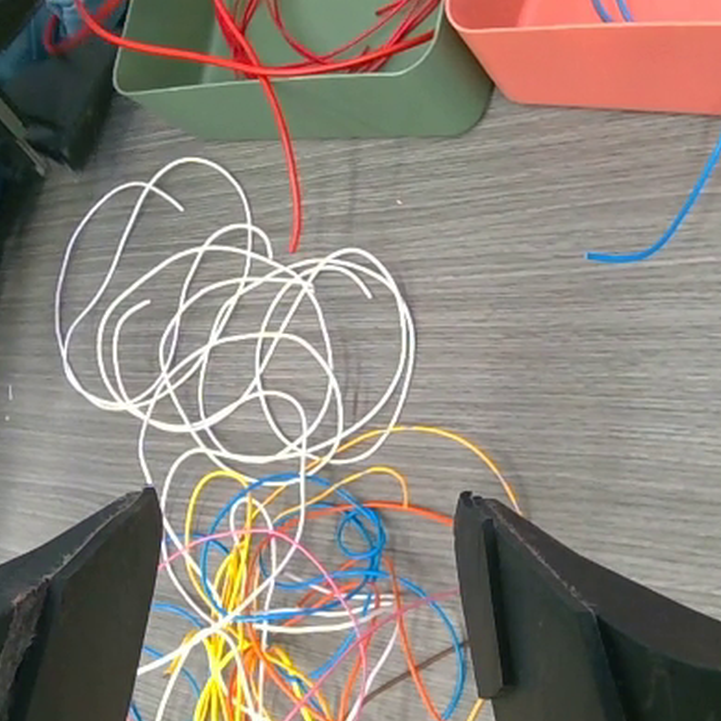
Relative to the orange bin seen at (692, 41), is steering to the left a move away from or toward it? away from
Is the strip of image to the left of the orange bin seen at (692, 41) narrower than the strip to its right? no
